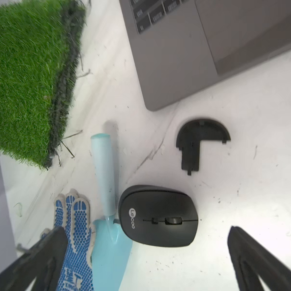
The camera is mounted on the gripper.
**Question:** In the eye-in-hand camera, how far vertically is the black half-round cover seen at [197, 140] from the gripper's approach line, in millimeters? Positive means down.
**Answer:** -11

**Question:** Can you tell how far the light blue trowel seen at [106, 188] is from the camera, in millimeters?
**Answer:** 213

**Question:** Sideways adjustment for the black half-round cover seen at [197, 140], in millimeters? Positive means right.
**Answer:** +52

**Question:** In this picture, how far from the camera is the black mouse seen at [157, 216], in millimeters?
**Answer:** 180

